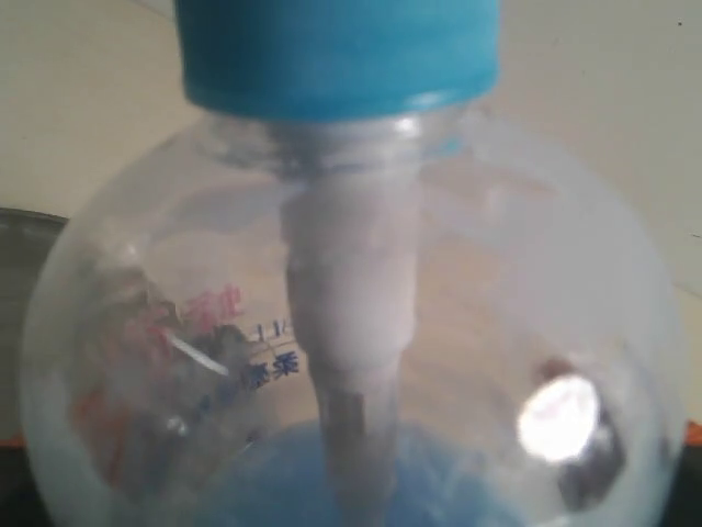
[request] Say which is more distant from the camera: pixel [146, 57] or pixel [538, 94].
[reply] Comparing how far pixel [146, 57] and pixel [538, 94] are from the camera, the farther is pixel [146, 57].
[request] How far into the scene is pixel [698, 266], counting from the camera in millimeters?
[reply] The camera sees pixel [698, 266] at a depth of 400 mm.
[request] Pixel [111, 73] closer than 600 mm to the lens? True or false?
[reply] True.
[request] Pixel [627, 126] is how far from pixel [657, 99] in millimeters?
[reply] Pixel [627, 126] lies at a distance from pixel [657, 99] of about 24 mm.
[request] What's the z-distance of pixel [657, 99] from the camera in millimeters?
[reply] Pixel [657, 99] appears at a camera distance of 363 mm.
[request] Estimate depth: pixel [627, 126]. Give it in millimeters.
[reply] The depth of pixel [627, 126] is 378 mm.
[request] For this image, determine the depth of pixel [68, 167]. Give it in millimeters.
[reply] Pixel [68, 167] sits 332 mm from the camera.
